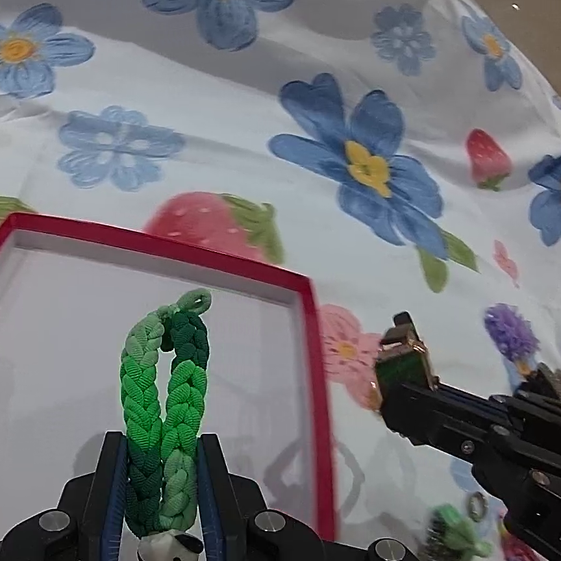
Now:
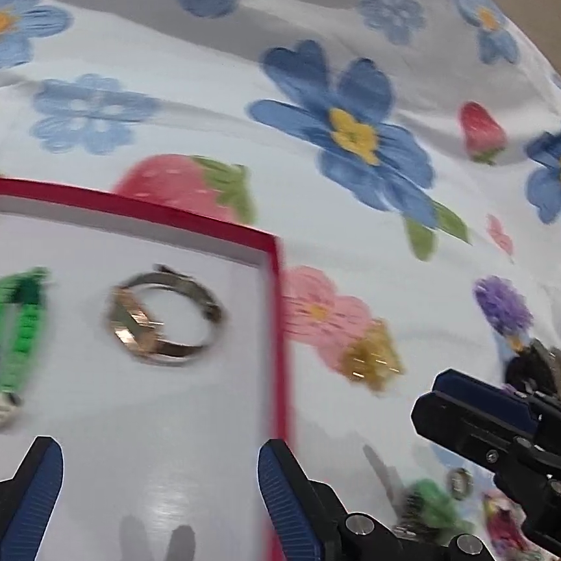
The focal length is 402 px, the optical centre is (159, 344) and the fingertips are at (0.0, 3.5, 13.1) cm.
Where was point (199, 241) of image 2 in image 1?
[232, 281]
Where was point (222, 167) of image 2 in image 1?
[249, 205]
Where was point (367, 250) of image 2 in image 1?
[386, 285]
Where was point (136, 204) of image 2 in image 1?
[170, 245]
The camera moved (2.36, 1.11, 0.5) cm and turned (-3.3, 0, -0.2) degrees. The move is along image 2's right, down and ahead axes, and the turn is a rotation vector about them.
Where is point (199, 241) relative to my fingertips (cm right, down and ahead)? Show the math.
In image 1: (232, 281)
Lens distortion: small
Corrected for the turn = (232, 281) rotated by (3.3, 0, 0.2) degrees = (233, 257)
Parallax in x = 233 − 199 = 34 px
Pixels from centre = 233 − 159 = 74 px
Depth = (focal length × move right − pixels from centre × move ahead) ÷ parallax = (402 × 2.36 − 74 × 0.5) ÷ 34 = (948.72 − 37) ÷ 34 = 911.72 ÷ 34 = 26.8 cm
Right of the camera ≈ 2.7 cm
Down from the camera ≈ -7.1 cm
Offset = (right, down, depth) − fingertips = (2.7, -7.1, 26.8) − (0.0, 3.5, 13.1) = (2.7, -10.6, 13.7) cm
Is that point where the fingertips would close? no
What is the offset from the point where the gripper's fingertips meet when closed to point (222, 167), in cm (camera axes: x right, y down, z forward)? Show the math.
In image 1: (249, 205)
Lens distortion: large, but it mostly cancels out here
Corrected for the turn = (249, 205) rotated by (3.3, 0, 0.2) degrees = (252, 179)
Parallax in x = 252 − 222 = 30 px
Pixels from centre = 252 − 159 = 93 px
Depth = (focal length × move right − pixels from centre × move ahead) ÷ parallax = (402 × 2.36 − 93 × 0.5) ÷ 30 = (948.72 − 46.5) ÷ 30 = 902.22 ÷ 30 = 30.1 cm
Right of the camera ≈ 5.1 cm
Down from the camera ≈ -14.4 cm
Offset = (right, down, depth) − fingertips = (5.1, -14.4, 30.1) − (0.0, 3.5, 13.1) = (5.1, -17.9, 17.0) cm
Is that point where the fingertips would close? no
